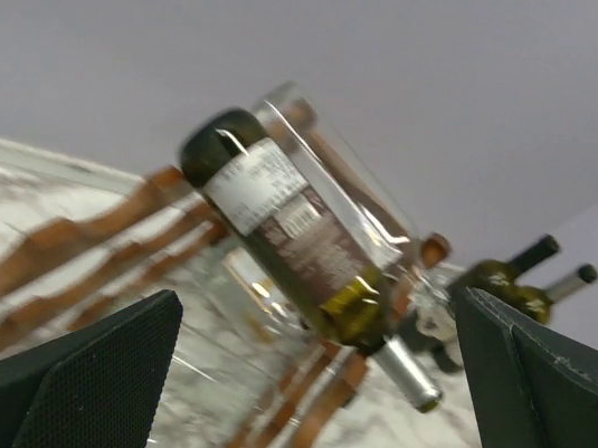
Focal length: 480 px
the surface at (20,77) z-depth:
21.9 inches
measured depth of the surface at (451,91):
24.4 inches
the surface at (416,203) → the surface at (451,91) length:
9.3 inches
camera-to-surface at (250,221) distance:
14.3 inches
depth of the surface at (361,117):
25.4 inches
